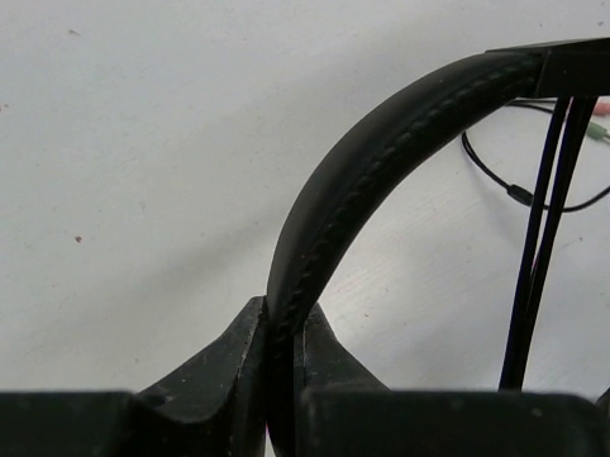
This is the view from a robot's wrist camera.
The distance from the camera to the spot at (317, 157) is 15.7 in.
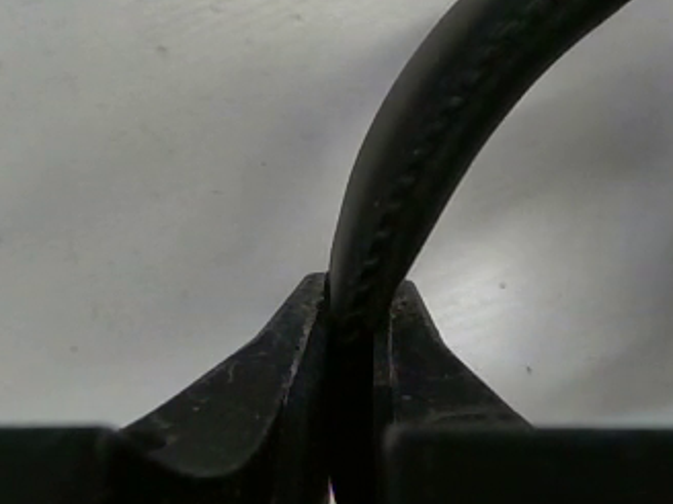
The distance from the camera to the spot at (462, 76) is 4.0 in.
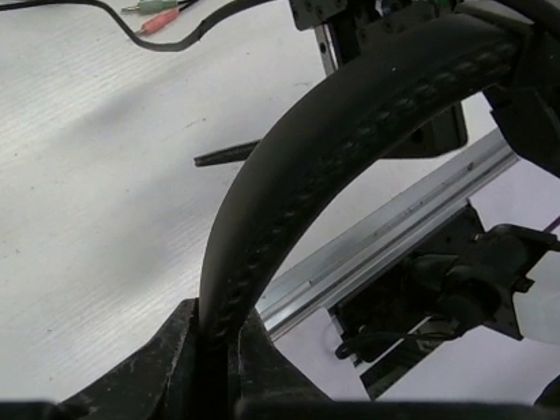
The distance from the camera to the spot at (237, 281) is 4.0 in.
